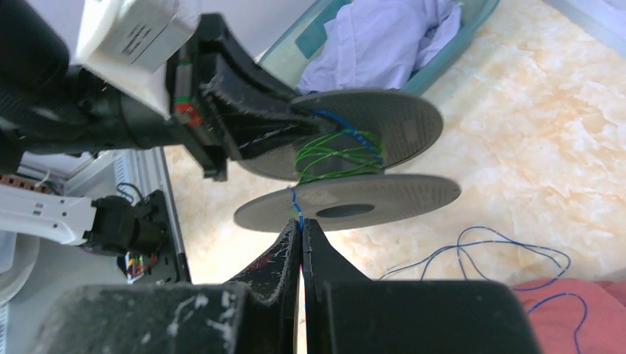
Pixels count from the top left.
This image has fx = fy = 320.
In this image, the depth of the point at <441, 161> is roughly 44.8 cm.
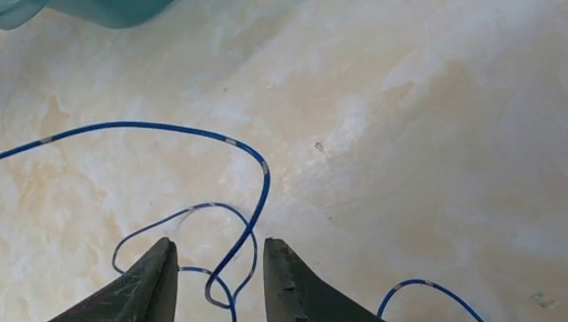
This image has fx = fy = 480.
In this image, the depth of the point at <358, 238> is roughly 19.7 cm.
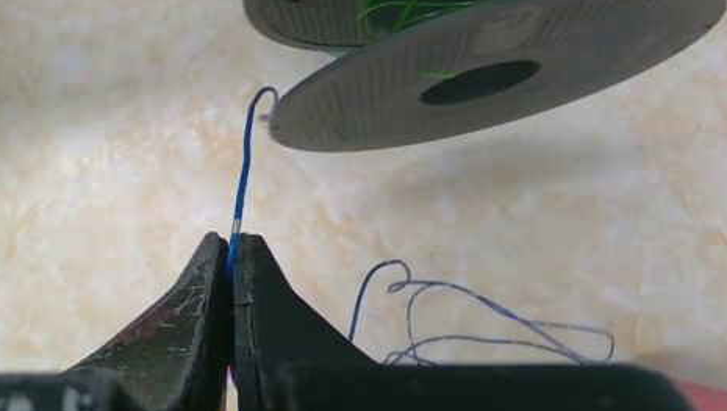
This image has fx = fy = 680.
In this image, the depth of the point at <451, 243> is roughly 50.6 cm.
